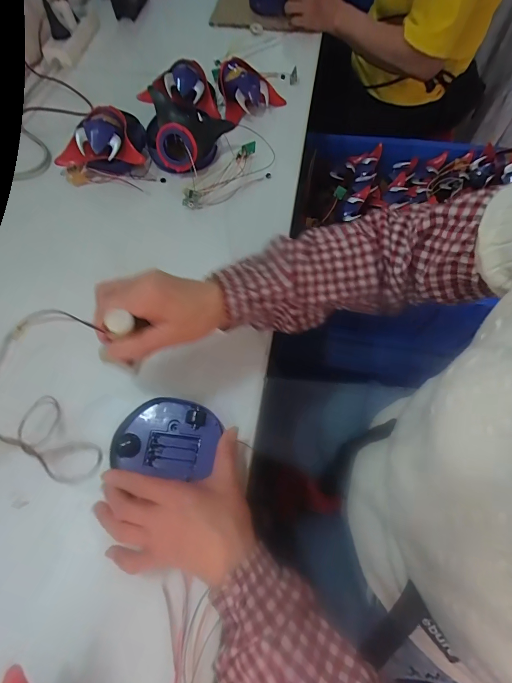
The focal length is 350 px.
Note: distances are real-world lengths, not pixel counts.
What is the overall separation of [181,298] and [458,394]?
0.780ft

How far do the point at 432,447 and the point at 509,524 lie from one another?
9.6cm

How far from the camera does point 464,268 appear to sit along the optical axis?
297 millimetres

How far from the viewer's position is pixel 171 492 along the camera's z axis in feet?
1.01

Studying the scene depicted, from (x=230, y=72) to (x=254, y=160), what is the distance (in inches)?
6.36

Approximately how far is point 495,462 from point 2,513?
1.472ft

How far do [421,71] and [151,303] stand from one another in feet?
2.63

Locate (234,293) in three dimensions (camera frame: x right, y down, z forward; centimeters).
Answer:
(-1.9, -4.4, 31.6)

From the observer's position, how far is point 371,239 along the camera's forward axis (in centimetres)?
34.8

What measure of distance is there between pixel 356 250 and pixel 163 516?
0.31 metres

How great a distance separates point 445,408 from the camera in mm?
295

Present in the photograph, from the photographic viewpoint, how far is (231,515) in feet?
0.98

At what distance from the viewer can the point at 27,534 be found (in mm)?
354

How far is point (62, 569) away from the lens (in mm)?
347

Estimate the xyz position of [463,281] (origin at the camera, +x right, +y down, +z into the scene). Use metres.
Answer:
(0.183, -0.053, 0.308)

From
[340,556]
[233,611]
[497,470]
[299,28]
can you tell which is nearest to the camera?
[497,470]

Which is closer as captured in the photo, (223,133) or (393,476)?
(393,476)

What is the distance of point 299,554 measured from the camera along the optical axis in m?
0.50

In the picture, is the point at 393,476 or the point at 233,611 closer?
the point at 233,611

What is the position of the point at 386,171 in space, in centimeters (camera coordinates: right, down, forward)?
(29.1, -37.9, 77.5)

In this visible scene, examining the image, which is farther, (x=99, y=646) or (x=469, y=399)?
(x=99, y=646)

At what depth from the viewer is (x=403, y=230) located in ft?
1.15

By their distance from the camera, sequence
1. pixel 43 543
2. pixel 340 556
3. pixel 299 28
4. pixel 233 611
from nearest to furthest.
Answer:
pixel 233 611 → pixel 43 543 → pixel 340 556 → pixel 299 28
